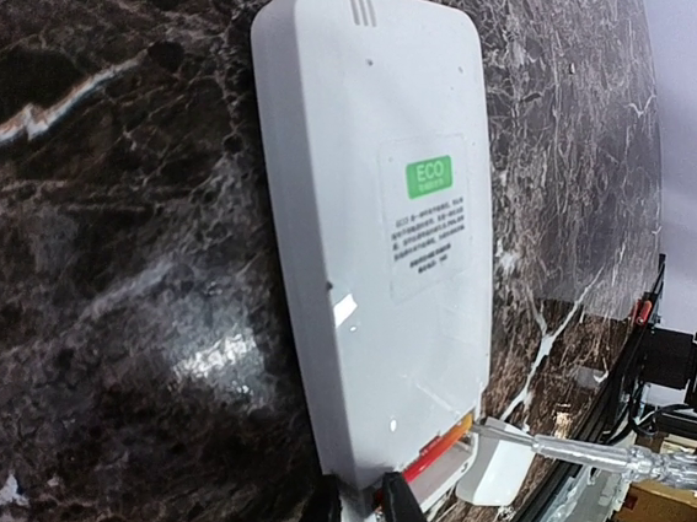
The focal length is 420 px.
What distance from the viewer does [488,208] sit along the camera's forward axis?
0.098m

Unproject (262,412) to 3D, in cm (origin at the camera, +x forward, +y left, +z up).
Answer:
(8.5, 1.8, -3.2)

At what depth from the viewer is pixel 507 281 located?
0.149 metres

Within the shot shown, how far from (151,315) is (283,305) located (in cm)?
2.8

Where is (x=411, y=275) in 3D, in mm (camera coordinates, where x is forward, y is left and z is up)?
(82, -12, -3)

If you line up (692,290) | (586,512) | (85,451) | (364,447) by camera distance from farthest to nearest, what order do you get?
(692,290)
(586,512)
(364,447)
(85,451)

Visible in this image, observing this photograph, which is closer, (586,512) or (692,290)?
(586,512)

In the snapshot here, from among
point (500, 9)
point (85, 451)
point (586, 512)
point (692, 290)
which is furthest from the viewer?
point (692, 290)

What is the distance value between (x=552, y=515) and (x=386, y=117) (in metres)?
0.325

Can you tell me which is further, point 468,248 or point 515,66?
point 515,66

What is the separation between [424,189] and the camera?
0.081 meters

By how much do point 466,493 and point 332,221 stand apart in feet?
0.435

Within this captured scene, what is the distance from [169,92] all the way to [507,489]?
19.3cm

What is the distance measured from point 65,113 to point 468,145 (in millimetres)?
79

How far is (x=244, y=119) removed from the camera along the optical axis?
0.243ft

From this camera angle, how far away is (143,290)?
66mm

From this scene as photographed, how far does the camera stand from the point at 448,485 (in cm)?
11.3

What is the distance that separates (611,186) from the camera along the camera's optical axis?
24.3 centimetres

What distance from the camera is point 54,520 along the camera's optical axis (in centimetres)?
5.5

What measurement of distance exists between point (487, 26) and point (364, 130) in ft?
0.303

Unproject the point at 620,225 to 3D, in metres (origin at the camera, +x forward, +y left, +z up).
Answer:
(0.268, -0.202, 0.027)

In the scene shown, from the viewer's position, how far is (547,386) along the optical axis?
19.8cm
